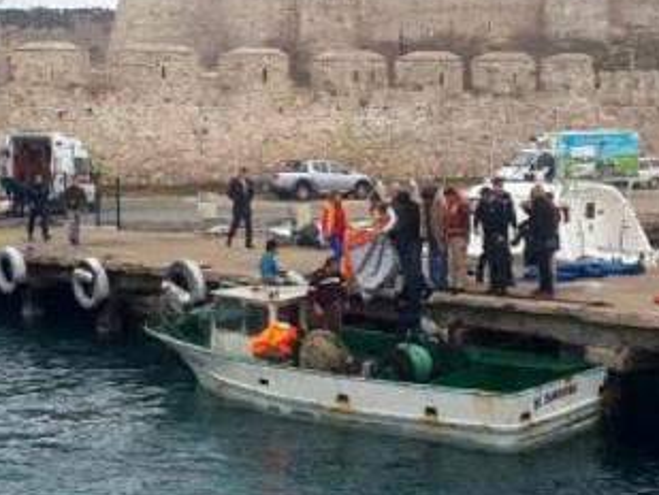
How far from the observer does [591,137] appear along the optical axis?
41.5 metres

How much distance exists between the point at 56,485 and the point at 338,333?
15.3 feet

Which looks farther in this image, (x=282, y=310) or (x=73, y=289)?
(x=73, y=289)

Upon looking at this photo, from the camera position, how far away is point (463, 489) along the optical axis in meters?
16.4

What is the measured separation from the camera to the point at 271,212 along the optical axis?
128ft

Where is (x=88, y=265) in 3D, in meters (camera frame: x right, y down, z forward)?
(-4.12, 0.31, 26.63)

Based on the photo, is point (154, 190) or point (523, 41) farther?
point (523, 41)

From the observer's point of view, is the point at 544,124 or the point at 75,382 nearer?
the point at 75,382

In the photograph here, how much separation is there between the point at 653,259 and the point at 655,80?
99.0 feet

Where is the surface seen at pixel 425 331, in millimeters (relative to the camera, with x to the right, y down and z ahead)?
(1223, 1075, 19964)

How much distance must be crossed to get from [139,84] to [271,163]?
4.92 m

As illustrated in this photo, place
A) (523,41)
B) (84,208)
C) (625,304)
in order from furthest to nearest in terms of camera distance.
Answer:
(523,41) > (84,208) > (625,304)

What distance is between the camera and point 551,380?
60.1 ft

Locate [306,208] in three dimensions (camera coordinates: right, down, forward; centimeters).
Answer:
(-56, -95, 3747)

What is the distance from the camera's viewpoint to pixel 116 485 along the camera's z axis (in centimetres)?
1691

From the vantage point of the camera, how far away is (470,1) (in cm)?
6644

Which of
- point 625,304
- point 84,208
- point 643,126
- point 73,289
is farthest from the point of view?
point 643,126

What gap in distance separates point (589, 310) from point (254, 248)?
1062 cm

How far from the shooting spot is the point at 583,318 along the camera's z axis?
18.9 metres

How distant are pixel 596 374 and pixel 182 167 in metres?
31.5

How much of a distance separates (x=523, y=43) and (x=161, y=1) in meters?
15.5

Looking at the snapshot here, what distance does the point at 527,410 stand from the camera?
17826mm

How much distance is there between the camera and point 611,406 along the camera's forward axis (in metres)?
19.2
